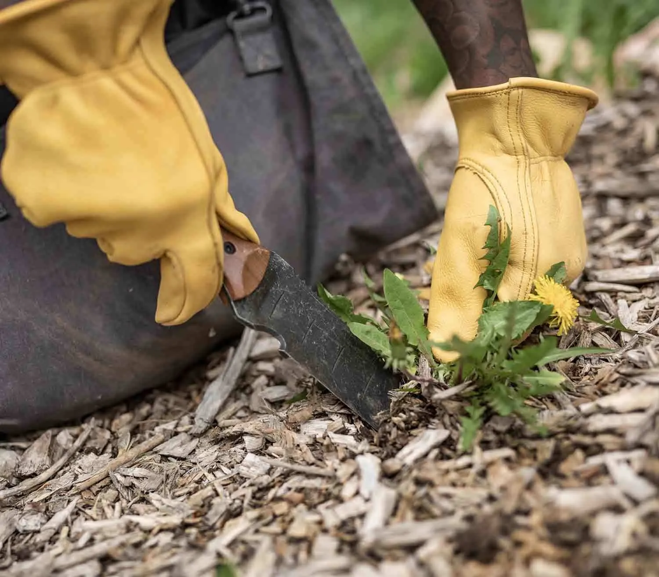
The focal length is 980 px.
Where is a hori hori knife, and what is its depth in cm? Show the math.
Location: (303, 326)
Edges: (222, 233), (388, 408)
Apparent size = √((388 − 222)² + (408 − 233)²) = 241 px
Actual size ≈ 16.4 cm
Depth = focal length × actual size ÷ apparent size = 980 × 16.4 ÷ 241 = 66.7 cm
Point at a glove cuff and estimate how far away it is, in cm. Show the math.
Location: (520, 117)
Edges: (456, 122), (595, 105)
Apparent size = √((595 − 456)² + (122 − 105)²) = 140 px
Actual size ≈ 9.9 cm
Depth = focal length × actual size ÷ apparent size = 980 × 9.9 ÷ 140 = 69.3 cm
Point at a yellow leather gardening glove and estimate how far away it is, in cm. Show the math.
Location: (516, 188)
Edges: (453, 359), (544, 80)
Apparent size = √((544 − 453)² + (359 − 80)²) = 293 px
Actual size ≈ 20.6 cm
Depth = focal length × actual size ÷ apparent size = 980 × 20.6 ÷ 293 = 68.9 cm
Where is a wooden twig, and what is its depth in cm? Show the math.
Location: (222, 384)
Edges: (193, 433), (254, 330)
Apparent size = √((254 − 193)² + (433 − 330)²) = 120 px
Actual size ≈ 9.2 cm
Depth = focal length × actual size ÷ apparent size = 980 × 9.2 ÷ 120 = 75.1 cm
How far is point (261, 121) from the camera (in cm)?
79.7
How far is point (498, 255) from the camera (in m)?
0.673
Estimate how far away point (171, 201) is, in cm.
60.0
